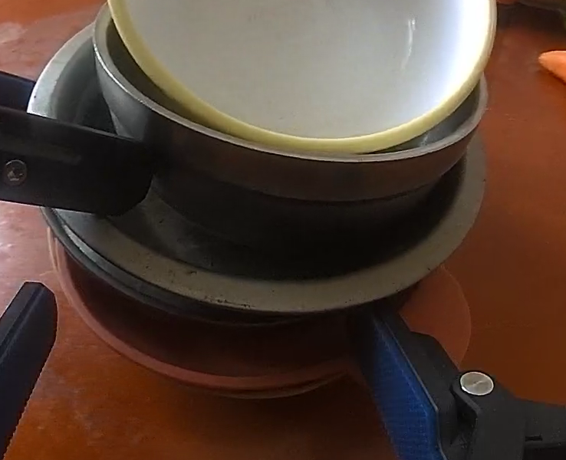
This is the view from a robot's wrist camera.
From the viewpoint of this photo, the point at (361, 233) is 11.2cm away.
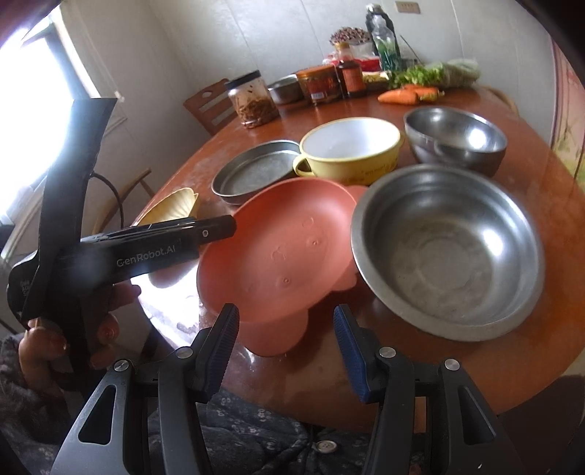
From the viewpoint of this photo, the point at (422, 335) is 12.3cm away.
